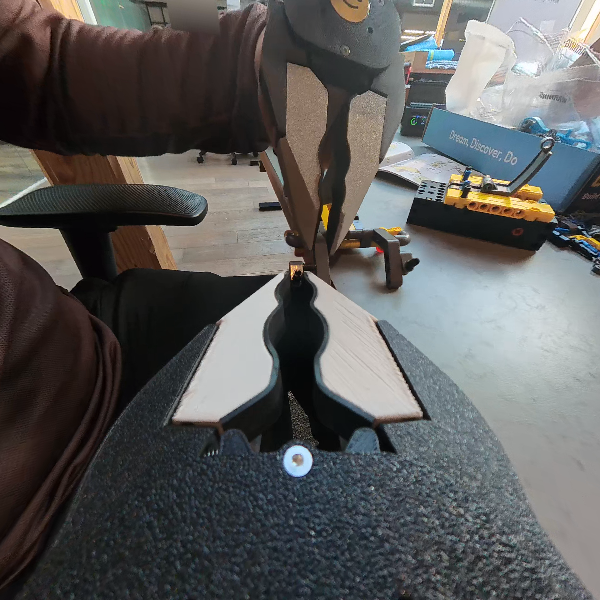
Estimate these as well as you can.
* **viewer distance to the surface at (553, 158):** 10 in
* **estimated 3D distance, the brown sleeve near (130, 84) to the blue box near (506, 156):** 16 in
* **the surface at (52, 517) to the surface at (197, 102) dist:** 13 in
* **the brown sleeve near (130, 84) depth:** 9 in
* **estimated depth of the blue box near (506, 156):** 12 in
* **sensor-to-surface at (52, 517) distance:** 6 in
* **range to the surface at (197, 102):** 9 in
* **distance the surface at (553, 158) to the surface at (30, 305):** 19 in
